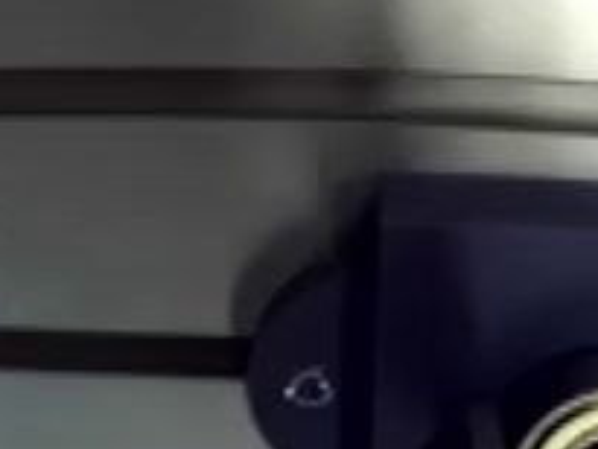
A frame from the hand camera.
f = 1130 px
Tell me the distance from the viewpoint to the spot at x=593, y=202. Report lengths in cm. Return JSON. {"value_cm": 17.7}
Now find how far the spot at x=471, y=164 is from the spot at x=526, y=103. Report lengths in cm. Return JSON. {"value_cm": 1.5}
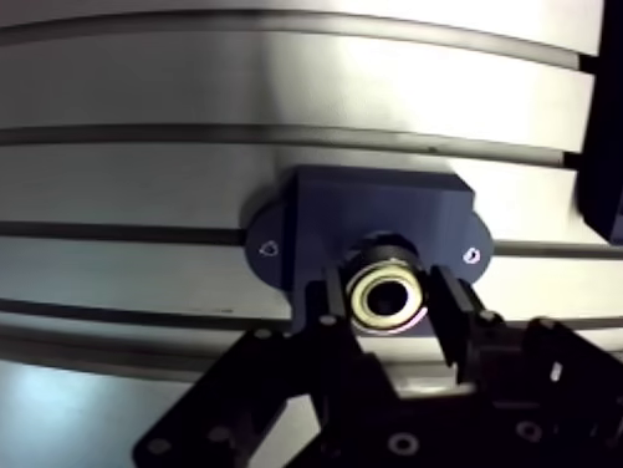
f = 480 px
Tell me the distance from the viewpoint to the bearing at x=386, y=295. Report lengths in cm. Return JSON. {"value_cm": 18.2}
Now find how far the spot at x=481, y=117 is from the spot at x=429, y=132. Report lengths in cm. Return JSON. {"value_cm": 2.6}
